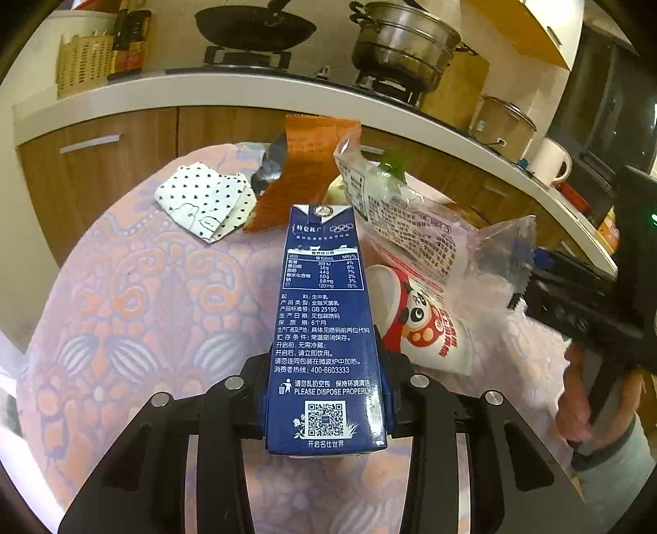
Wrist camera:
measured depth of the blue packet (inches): 2.9
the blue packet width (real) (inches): 1.5
